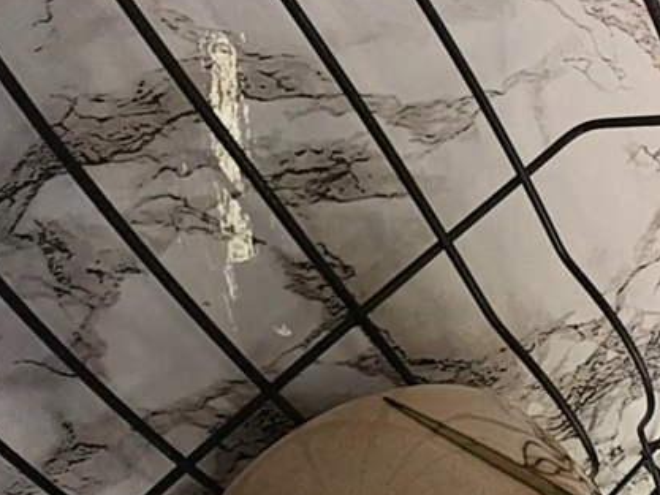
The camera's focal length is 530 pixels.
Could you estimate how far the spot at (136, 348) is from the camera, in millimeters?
~123 mm
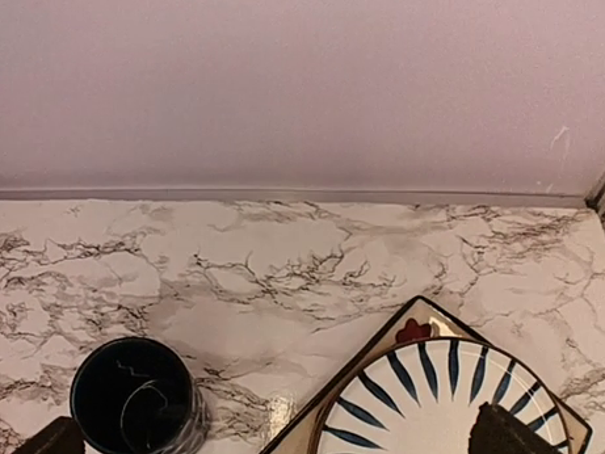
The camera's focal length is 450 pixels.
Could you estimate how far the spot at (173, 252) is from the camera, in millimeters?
~447 mm
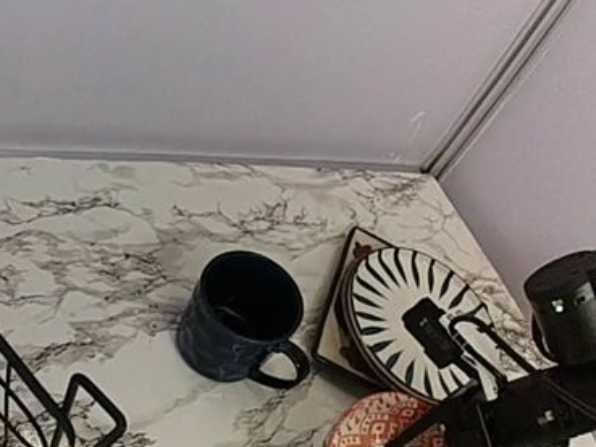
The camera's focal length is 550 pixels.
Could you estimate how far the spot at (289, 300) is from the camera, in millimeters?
~464 mm
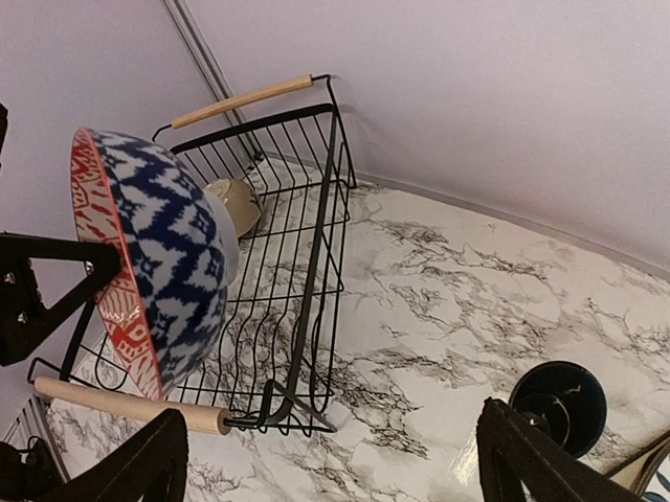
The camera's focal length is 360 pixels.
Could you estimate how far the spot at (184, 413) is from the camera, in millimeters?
~205 mm
